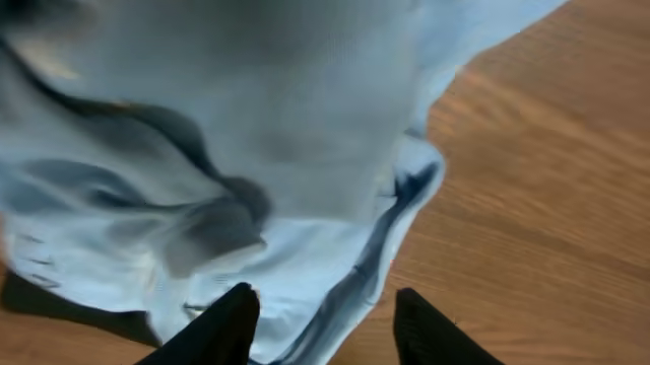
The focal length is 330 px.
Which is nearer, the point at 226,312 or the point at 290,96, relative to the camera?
the point at 226,312

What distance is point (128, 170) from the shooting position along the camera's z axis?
138mm

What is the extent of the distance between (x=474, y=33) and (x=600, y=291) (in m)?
0.23

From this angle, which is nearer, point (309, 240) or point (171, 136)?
point (171, 136)

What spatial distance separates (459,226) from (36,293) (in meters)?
0.28

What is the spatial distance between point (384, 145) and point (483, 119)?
0.06 m

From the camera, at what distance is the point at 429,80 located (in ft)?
0.51

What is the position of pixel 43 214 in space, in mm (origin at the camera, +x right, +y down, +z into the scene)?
(-123, 13, 141)

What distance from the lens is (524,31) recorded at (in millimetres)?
154

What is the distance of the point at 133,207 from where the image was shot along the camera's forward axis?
146 mm

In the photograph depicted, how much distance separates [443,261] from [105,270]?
0.667 ft

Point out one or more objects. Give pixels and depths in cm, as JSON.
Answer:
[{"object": "blue shirt", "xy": [255, 172], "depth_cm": 15.5}]

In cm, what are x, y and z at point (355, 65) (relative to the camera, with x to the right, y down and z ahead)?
(1.2, -4.8, 13.5)

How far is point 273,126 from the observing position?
0.471ft

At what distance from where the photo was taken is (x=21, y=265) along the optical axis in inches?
6.92

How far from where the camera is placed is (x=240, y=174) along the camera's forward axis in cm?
15.5

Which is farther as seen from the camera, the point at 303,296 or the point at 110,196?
the point at 303,296

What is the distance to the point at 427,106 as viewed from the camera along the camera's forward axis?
16.6cm
